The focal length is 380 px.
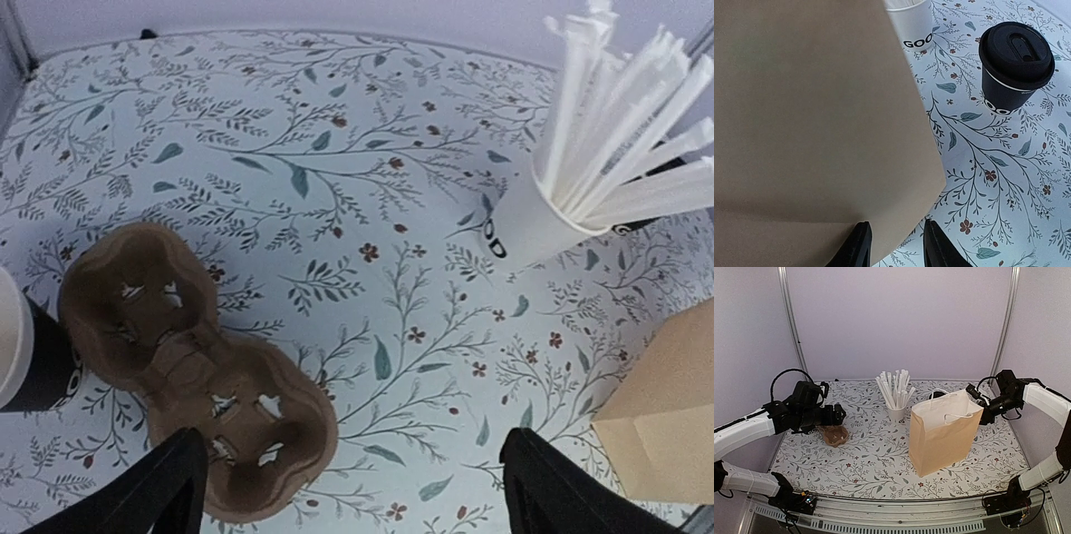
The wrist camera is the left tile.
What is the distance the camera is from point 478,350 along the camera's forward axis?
11.94 inches

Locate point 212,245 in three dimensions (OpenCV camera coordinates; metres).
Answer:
(-0.114, -0.013, 0.293)

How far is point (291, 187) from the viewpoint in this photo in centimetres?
33.0

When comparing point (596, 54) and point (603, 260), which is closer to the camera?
point (596, 54)

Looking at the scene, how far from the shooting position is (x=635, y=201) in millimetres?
215

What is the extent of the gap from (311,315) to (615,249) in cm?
37.4

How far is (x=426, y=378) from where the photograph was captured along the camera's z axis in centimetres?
28.5

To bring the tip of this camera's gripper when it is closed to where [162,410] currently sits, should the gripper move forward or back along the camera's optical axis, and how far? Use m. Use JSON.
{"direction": "forward", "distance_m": 0.106}

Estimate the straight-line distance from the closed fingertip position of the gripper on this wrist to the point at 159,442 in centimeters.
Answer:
16.0

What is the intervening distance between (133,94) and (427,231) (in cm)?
34.5

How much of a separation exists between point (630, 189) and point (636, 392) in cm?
19.6

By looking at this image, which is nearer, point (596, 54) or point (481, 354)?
point (596, 54)

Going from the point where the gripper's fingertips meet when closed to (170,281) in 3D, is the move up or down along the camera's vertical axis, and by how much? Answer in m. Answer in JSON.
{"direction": "up", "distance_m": 0.037}

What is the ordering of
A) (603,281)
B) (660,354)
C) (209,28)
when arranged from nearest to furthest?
(660,354) < (603,281) < (209,28)

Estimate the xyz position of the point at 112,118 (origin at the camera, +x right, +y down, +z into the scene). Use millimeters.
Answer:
(-252, -150, 324)

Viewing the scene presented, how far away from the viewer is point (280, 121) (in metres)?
0.36

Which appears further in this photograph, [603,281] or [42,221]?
[603,281]

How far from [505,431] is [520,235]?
0.16 m

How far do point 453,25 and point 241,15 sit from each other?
30.5cm

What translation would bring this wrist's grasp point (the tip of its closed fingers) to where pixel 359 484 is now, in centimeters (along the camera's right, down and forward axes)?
(0.4, 10.9, 14.8)

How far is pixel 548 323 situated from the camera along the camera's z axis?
0.33m

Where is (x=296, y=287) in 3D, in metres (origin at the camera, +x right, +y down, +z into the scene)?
(-0.044, 0.020, 0.294)

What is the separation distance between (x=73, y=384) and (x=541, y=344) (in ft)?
1.26

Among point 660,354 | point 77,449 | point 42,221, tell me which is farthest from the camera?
point 660,354

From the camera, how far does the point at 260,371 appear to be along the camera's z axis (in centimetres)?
23.8

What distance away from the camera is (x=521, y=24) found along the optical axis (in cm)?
47.6

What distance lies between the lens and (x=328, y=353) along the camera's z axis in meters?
0.28
